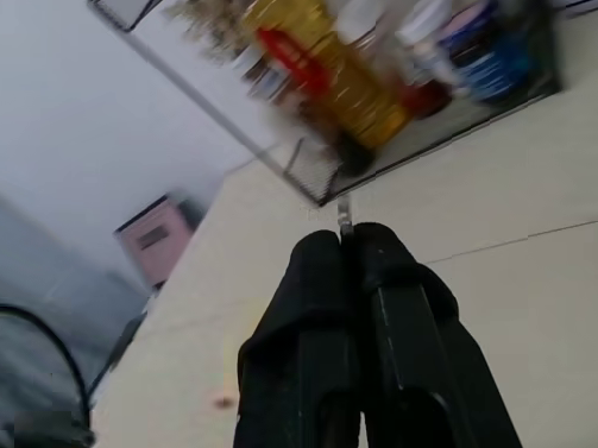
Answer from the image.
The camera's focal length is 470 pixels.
Which sits in front relative to the camera, the spot at pixel [549, 33] or the spot at pixel [140, 220]?
a. the spot at pixel [549, 33]
b. the spot at pixel [140, 220]
a. the spot at pixel [549, 33]
For this image, determine the depth of the spot at pixel [460, 43].
a. 79.9 centimeters
b. 39.4 centimeters
b. 39.4 centimeters
I'd like to know how much farther the spot at pixel [222, 195] is than the spot at pixel [196, 5] from where the camera is.
a. 46.8 centimeters
b. 24.6 centimeters
a. 46.8 centimeters
Length of the straight line joining the spot at pixel [222, 195] and the spot at pixel [43, 416]?
a. 424.0 centimeters
b. 72.8 centimeters
c. 235.7 centimeters
d. 131.0 centimeters
b. 72.8 centimeters
Please estimate how far the spot at pixel [140, 220] lies from the spot at pixel [460, 43].
a. 50.6 centimeters
b. 13.1 centimeters
c. 25.7 centimeters
d. 99.3 centimeters
d. 99.3 centimeters
What depth does the camera see the spot at pixel [395, 247] at?
a. 11.0 centimeters
b. 7.9 centimeters
c. 15.4 centimeters
b. 7.9 centimeters
How much is the distance from the spot at pixel [395, 247] to the spot at pixel [196, 5]?
a. 47.4 centimeters
b. 69.6 centimeters
c. 102.1 centimeters
d. 149.9 centimeters
a. 47.4 centimeters
What's the range from the camera to the spot at pixel [43, 416]?
a. 10.7 centimeters
b. 23.0 centimeters
b. 23.0 centimeters
